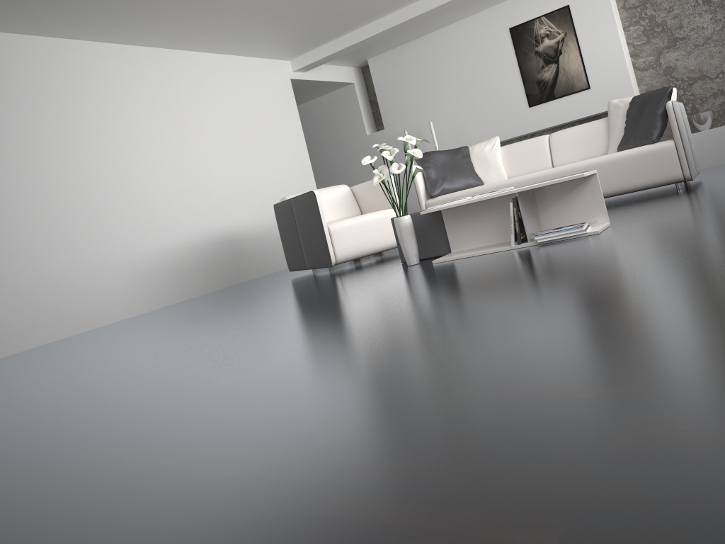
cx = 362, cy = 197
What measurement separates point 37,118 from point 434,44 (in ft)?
16.2

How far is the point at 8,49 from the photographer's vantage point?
5.03 meters

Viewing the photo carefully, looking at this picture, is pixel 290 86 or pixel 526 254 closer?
pixel 526 254

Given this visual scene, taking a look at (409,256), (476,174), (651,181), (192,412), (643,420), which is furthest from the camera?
(476,174)

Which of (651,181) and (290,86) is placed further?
(290,86)

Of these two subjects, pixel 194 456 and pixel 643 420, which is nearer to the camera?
pixel 643 420

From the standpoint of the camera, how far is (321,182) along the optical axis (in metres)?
9.52

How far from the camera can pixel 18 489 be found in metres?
1.28

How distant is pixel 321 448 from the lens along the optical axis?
3.55 ft

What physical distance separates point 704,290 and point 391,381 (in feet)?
2.62

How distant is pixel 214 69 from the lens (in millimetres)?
6819

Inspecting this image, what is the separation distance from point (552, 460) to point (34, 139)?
5186mm

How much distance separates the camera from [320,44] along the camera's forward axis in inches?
295

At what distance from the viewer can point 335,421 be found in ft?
3.97

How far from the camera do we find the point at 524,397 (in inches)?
43.0

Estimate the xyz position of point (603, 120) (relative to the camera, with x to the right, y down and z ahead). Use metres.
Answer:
(2.11, -0.67, 5.46)

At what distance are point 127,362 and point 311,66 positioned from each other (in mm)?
5663

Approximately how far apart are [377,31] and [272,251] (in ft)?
9.09

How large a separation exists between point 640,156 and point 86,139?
4.56 meters

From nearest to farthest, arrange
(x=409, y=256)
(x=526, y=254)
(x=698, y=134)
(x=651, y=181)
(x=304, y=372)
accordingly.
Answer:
(x=304, y=372) < (x=526, y=254) < (x=409, y=256) < (x=651, y=181) < (x=698, y=134)

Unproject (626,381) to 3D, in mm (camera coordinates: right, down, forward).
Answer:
(443, 310, 1048)

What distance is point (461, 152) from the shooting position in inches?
235

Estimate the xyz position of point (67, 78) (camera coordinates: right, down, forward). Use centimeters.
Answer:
(-255, -103, 539)
